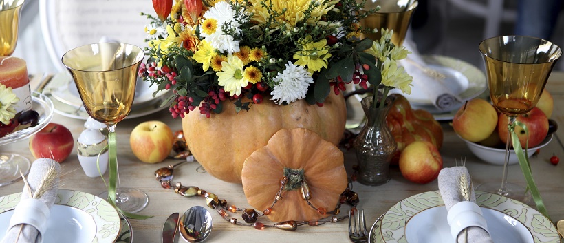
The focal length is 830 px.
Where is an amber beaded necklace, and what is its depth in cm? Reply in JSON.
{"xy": [251, 212], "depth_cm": 116.3}
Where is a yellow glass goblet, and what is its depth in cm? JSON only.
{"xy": [109, 100], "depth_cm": 113.6}
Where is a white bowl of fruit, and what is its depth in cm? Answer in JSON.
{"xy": [495, 129], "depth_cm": 130.4}
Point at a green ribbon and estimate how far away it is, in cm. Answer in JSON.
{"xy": [527, 166], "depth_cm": 118.4}
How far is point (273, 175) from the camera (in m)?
1.153
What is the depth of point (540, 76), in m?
1.131
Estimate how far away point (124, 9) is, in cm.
176.7
